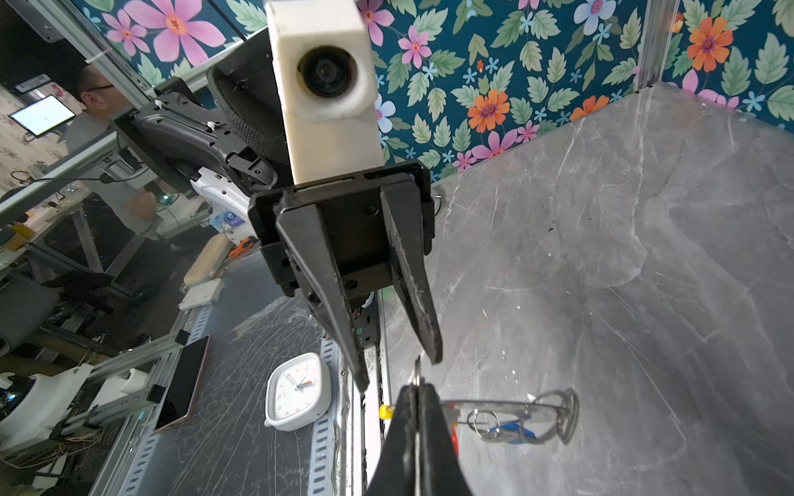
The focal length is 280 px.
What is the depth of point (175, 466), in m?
0.464
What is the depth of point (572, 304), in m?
0.400
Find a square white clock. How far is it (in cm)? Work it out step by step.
Location: (297, 393)
Opposite edges: (266, 391), (331, 391)
Apparent size = 331 - 266 = 65 px
True size ≈ 10.4 cm
Depth = focal length * true size / apparent size = 280 * 10.4 / 65 = 44.8 cm
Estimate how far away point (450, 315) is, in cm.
45.8
